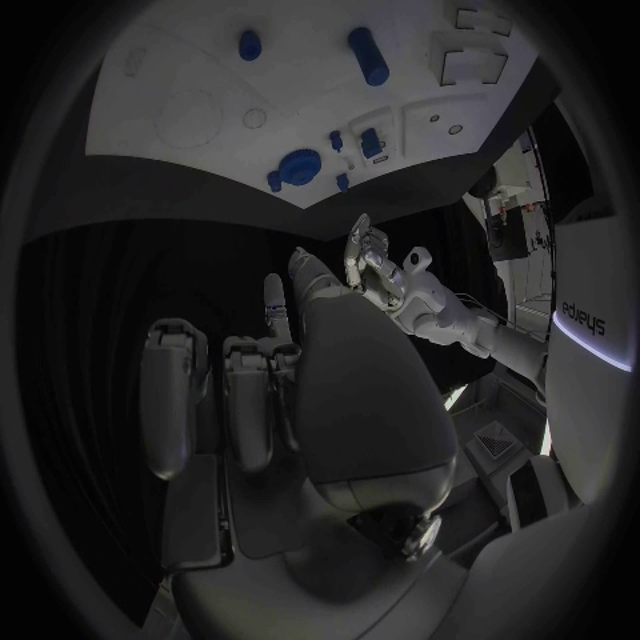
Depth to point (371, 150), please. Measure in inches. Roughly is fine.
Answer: 7 in
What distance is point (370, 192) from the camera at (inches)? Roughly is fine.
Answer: 15 in
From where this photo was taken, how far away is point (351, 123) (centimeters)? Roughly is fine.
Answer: 16 cm
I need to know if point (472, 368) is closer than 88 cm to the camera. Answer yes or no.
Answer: No
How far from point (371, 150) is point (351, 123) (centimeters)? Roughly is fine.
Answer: 4 cm
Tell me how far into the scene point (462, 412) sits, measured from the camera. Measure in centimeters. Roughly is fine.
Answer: 219 cm
